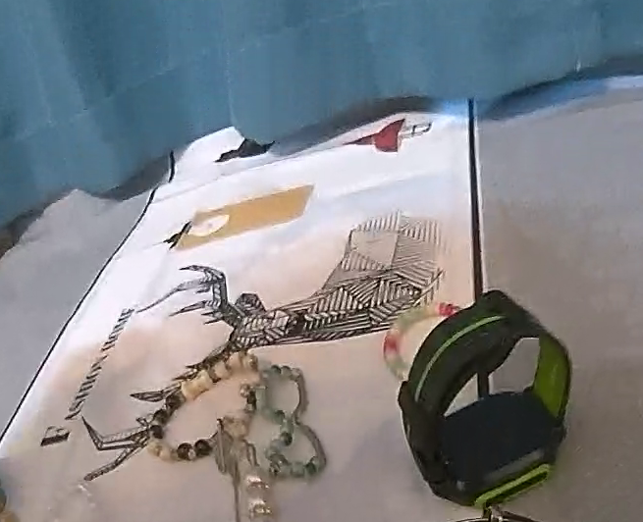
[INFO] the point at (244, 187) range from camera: 528 mm
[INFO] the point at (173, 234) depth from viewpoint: 500 mm
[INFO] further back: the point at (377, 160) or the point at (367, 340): The point at (377, 160)
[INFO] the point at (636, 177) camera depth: 339 mm
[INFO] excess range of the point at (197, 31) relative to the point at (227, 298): 187 mm
